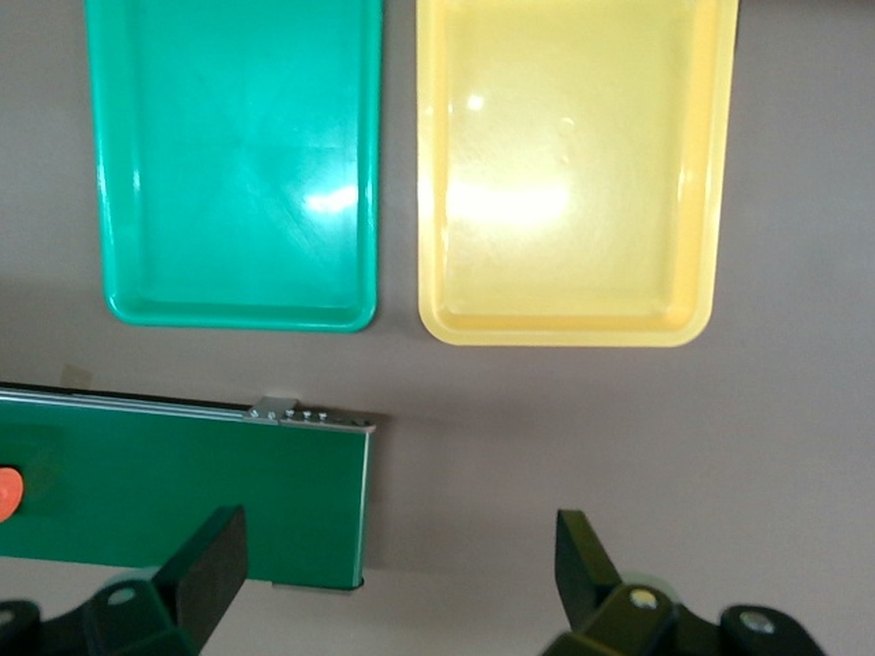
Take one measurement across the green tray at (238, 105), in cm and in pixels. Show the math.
Real size ~ 25.0 cm
Edge pixels: (97, 166), (376, 166)
Size in the image = 376 - 97 = 279 px
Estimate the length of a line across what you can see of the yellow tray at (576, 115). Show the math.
Real size ~ 26.3 cm
Edge pixels: (419, 172), (722, 172)
Size in the image = 722 - 419 = 303 px
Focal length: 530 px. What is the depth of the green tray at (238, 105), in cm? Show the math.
Depth = focal length * real size / size in the image = 530 * 25.0 / 279 = 47.5 cm
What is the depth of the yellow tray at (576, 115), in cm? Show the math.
Depth = focal length * real size / size in the image = 530 * 26.3 / 303 = 46.0 cm
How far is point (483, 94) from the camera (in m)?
0.474
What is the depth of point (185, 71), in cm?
47.7
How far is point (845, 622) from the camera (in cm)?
55.0
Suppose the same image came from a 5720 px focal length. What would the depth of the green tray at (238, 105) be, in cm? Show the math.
Depth = focal length * real size / size in the image = 5720 * 25.0 / 279 = 512.5 cm
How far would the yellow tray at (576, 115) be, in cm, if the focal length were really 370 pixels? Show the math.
Depth = focal length * real size / size in the image = 370 * 26.3 / 303 = 32.1 cm
